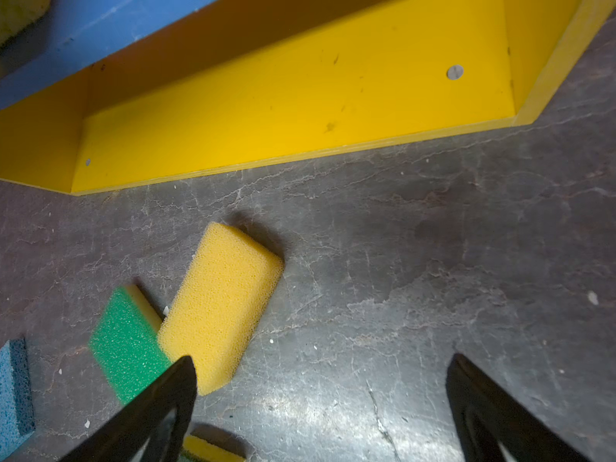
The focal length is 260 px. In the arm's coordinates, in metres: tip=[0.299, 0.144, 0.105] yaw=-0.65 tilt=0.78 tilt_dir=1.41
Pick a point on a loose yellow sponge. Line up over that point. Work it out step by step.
Loose yellow sponge: pixel (220, 304)
Going straight down, the gripper lands at: (376, 333)
Gap right in the image ≈ -0.115 m
Gap up in the image ≈ 0.016 m
Image right, in the arm's axes = (cos(yaw), sin(yaw)) = (cos(-0.65), sin(-0.65)) = (0.796, -0.605)
Image up, in the arm's axes = (-sin(yaw), cos(yaw)) = (0.605, 0.796)
Move = gap right · image right + gap up · image up = -0.115 · (0.796, -0.605) + 0.016 · (0.605, 0.796) = (-0.082, 0.082) m
Target = tip + move = (0.299, 0.144) + (-0.082, 0.082) = (0.217, 0.226) m
Distance to move = √((-0.082)² + 0.082²) = 0.116 m
Already lined up (within 0.02 m)? 0.116 ≥ 0.02, so no
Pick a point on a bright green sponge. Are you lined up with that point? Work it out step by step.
Bright green sponge: pixel (128, 343)
Going straight down, the gripper lands at: (376, 333)
Gap right in the image ≈ -0.231 m
Gap up in the image ≈ -0.022 m
Image right, in the arm's axes = (cos(yaw), sin(yaw)) = (cos(-0.65), sin(-0.65)) = (0.796, -0.605)
Image up, in the arm's axes = (-sin(yaw), cos(yaw)) = (0.605, 0.796)
Move = gap right · image right + gap up · image up = -0.231 · (0.796, -0.605) + (-0.022) · (0.605, 0.796) = (-0.197, 0.122) m
Target = tip + move = (0.299, 0.144) + (-0.197, 0.122) = (0.102, 0.266) m
Distance to move = √((-0.197)² + 0.122²) = 0.232 m
Lined up (within 0.02 m)? 0.232 ≥ 0.02, so no
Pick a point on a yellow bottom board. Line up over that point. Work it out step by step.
Yellow bottom board: pixel (292, 99)
Going straight down, the gripper lands at: (376, 333)
Gap right in the image ≈ -0.059 m
Gap up in the image ≈ 0.174 m
Image right, in the arm's axes = (cos(yaw), sin(yaw)) = (cos(-0.65), sin(-0.65)) = (0.796, -0.605)
Image up, in the arm's axes = (-sin(yaw), cos(yaw)) = (0.605, 0.796)
Move = gap right · image right + gap up · image up = -0.059 · (0.796, -0.605) + 0.174 · (0.605, 0.796) = (0.058, 0.174) m
Target = tip + move = (0.299, 0.144) + (0.058, 0.174) = (0.357, 0.318) m
Distance to move = √(0.058² + 0.174²) = 0.183 m
Already lined up (within 0.02 m)? 0.183 ≥ 0.02, so no
